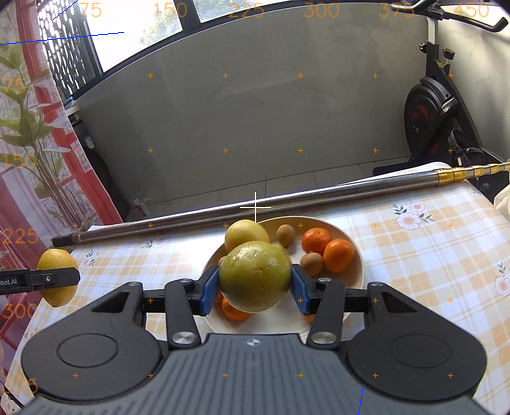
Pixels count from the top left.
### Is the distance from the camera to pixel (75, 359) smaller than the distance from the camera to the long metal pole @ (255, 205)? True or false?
True.

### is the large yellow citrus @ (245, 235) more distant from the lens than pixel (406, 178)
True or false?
False.

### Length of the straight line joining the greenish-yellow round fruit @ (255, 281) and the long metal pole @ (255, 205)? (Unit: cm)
28.1 cm.

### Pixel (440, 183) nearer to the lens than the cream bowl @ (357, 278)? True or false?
False.

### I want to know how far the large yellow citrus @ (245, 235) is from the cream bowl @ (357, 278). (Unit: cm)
14.1 cm.

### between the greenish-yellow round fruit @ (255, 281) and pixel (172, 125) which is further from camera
Pixel (172, 125).

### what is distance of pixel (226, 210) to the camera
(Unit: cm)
40.6 cm.

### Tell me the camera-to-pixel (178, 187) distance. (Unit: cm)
156.3 cm.

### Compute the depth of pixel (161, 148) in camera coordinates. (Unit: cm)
140.2 cm.

